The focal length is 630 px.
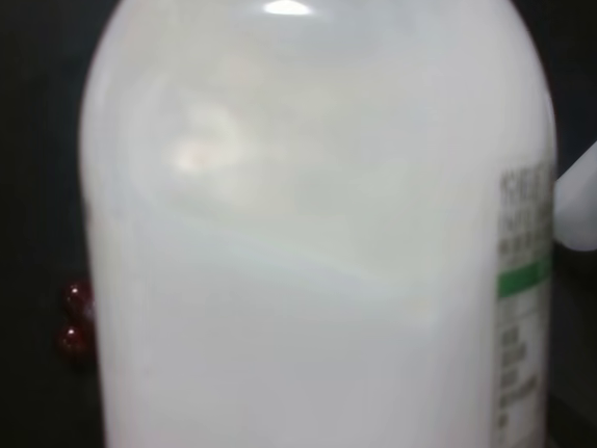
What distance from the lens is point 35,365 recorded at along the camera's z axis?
298 millimetres

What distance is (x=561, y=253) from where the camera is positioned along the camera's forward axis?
30.8 centimetres

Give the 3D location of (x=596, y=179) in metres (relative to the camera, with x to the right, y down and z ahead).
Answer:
(0.111, -0.017, 0.238)

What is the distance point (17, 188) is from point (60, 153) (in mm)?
28

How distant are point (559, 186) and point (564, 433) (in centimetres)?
11.0

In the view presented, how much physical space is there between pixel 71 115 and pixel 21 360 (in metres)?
0.127

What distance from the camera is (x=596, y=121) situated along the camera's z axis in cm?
32.8

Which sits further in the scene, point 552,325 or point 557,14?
point 557,14

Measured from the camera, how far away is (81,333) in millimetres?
297

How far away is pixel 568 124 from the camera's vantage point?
1.074 feet

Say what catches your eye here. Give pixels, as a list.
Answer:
- bottle (315, 235)

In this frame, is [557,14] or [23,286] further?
[557,14]

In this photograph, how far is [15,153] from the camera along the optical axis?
12.99 inches

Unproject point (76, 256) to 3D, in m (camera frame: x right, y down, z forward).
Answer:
(-0.109, 0.016, 0.312)

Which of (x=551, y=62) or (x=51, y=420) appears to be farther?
(x=551, y=62)

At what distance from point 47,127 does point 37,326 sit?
0.105m

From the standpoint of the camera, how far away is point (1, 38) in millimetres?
351

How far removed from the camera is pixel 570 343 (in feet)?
0.966
